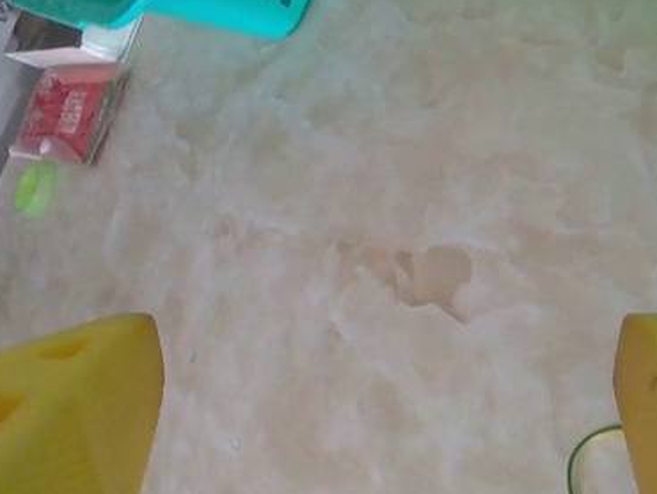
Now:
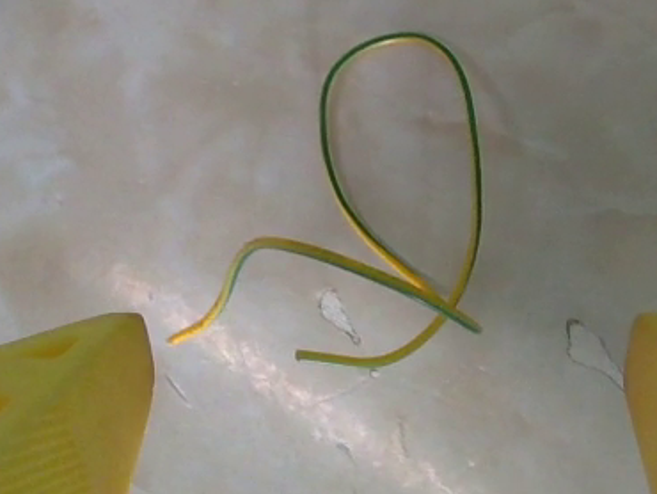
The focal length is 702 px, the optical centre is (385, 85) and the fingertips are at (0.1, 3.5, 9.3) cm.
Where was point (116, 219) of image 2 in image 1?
out of view
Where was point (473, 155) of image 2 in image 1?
out of view
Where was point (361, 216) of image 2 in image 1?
out of view
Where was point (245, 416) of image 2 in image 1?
out of view
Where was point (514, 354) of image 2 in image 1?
out of view
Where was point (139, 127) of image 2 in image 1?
out of view
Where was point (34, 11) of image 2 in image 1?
[382, 416]
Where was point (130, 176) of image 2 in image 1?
out of view
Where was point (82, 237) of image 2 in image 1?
out of view
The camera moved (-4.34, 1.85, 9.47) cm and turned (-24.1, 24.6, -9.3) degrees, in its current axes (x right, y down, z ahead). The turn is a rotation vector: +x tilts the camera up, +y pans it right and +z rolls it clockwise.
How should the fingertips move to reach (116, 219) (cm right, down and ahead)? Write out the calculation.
Same point in image 1: out of view, so can't triangulate
Depth by eye ≈ 16.3 cm
Right of the camera = (x - centre x) * depth / focal length = (116 - 385) * 16.3 / 702 = -6.2 cm
Down from the camera = (y - centre y) * depth / focal length = (219 - 85) * 16.3 / 702 = 3.1 cm
From the fingertips = (right, down, depth) - fingertips = (-6.2, 3.1, 16.3) - (0.1, 3.5, 9.3) = (-6.3, -0.4, 7.0) cm
Would closing now pinch that exact spot? no
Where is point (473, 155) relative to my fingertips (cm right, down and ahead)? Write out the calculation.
Same point in image 1: out of view, so can't triangulate
Depth by eye ≈ 14.4 cm
Right of the camera = (x - centre x) * depth / focal length = (473 - 385) * 14.4 / 702 = 1.8 cm
Down from the camera = (y - centre y) * depth / focal length = (155 - 85) * 14.4 / 702 = 1.4 cm
From the fingertips = (right, down, depth) - fingertips = (1.8, 1.4, 14.4) - (0.1, 3.5, 9.3) = (1.7, -2.1, 5.1) cm
Would closing now pinch that exact spot? no
